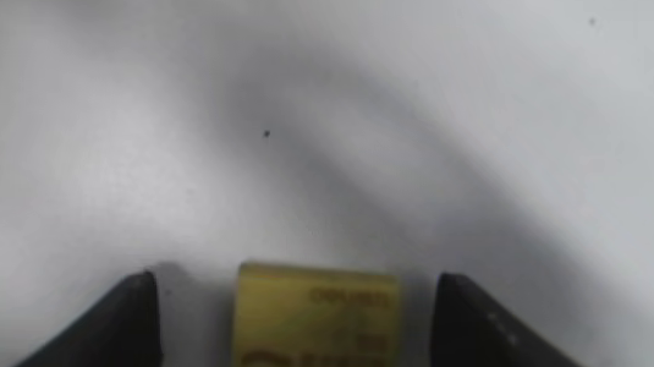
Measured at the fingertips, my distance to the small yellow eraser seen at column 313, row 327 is 0.005 m.
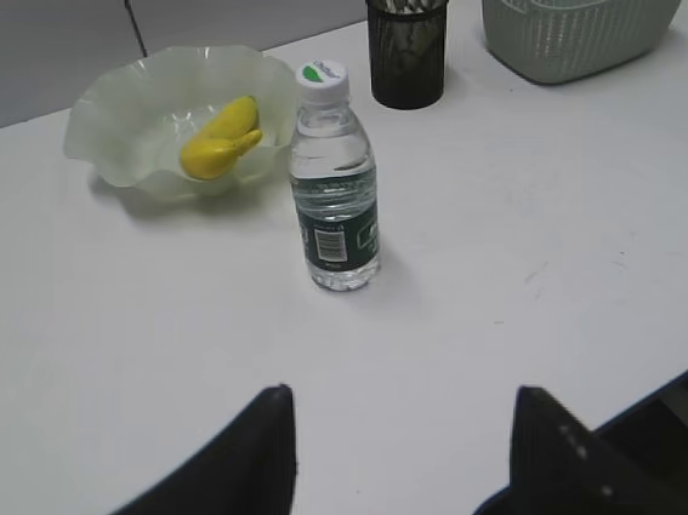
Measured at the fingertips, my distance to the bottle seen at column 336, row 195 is 0.285 m.
